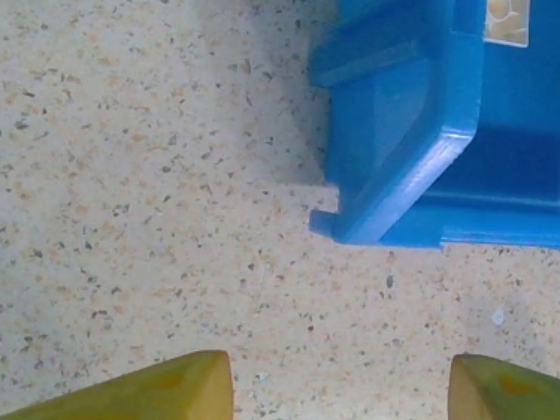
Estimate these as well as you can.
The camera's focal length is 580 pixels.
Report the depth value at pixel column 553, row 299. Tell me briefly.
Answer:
Roughly 0.290 m from the viewpoint.
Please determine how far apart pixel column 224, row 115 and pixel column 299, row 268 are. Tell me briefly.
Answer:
I get 0.071 m.
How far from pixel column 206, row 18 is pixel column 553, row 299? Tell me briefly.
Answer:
Estimated: 0.217 m.
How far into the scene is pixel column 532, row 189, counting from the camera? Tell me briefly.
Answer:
About 0.275 m from the camera.
